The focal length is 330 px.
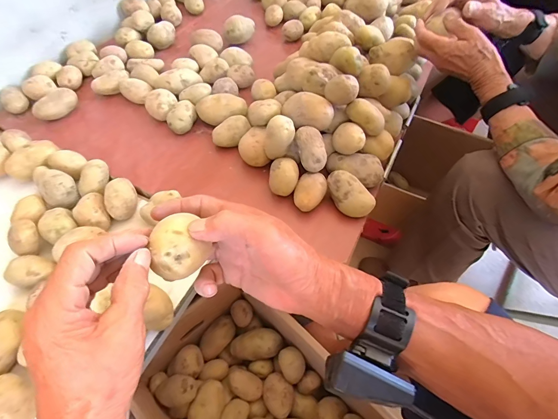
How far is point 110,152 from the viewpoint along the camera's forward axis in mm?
604

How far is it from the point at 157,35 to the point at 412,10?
59.6 cm

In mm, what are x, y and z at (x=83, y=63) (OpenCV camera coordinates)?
(-433, -323, 721)

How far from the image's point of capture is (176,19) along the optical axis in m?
0.854

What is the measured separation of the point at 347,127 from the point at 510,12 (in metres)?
0.326

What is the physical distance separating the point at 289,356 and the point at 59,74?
75.5 centimetres

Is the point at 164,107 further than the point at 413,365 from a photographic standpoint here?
Yes

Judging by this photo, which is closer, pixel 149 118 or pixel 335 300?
pixel 335 300

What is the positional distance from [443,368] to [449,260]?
0.410 m

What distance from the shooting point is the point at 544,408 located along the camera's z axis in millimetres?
248

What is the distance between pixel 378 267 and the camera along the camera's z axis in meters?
0.849

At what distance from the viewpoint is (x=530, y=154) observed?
44.2 cm

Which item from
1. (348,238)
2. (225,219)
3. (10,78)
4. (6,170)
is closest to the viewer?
(225,219)

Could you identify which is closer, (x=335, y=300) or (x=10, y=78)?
(x=335, y=300)

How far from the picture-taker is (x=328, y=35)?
57.0cm

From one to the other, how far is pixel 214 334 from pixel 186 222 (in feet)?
1.585

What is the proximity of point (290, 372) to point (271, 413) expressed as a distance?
0.284ft

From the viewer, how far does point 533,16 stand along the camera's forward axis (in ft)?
1.784

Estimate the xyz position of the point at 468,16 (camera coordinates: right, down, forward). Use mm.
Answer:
(294, -299, 504)

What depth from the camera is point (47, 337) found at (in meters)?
0.198

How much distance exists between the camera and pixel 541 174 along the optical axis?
427 mm

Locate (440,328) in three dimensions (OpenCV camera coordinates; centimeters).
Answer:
(13.4, 9.9, 27.0)

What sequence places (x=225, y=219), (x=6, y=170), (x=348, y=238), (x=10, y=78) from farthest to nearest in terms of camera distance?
1. (x=10, y=78)
2. (x=6, y=170)
3. (x=348, y=238)
4. (x=225, y=219)
